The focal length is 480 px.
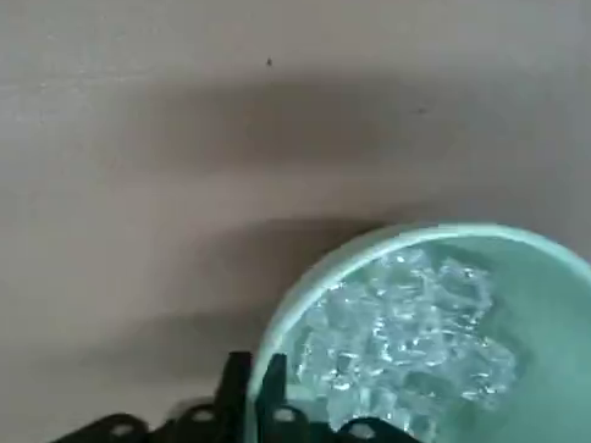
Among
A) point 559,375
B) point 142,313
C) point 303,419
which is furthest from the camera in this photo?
point 142,313

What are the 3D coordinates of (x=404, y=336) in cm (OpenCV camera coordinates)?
(3.9, 4.1, 17.0)

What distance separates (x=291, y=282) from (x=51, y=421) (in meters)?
0.108

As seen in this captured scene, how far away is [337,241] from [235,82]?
0.068 meters

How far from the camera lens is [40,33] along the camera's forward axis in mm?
150

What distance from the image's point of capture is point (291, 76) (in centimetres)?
16.3

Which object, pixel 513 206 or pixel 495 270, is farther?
pixel 513 206

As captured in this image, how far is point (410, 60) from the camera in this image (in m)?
0.167

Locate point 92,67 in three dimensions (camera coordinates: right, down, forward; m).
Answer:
(-0.067, -0.051, 0.154)

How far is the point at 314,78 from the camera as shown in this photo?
16.4 centimetres

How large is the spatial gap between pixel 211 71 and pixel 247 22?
2.0 centimetres

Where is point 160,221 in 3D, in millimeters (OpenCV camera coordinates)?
(-48, 0, 168)

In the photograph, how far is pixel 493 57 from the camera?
17.0cm

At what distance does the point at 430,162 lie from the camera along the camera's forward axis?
176mm

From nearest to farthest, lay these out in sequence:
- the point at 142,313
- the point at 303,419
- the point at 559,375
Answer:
the point at 303,419
the point at 559,375
the point at 142,313

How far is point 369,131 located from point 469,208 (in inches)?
1.96

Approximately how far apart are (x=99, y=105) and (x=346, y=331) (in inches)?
4.49

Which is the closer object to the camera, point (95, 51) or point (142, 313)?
point (95, 51)

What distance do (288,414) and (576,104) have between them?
15.5 centimetres

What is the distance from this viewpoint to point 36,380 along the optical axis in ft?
0.576

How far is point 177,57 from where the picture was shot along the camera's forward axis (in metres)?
0.157

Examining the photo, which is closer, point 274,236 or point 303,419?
point 303,419

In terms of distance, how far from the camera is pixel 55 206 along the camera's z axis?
0.163 metres
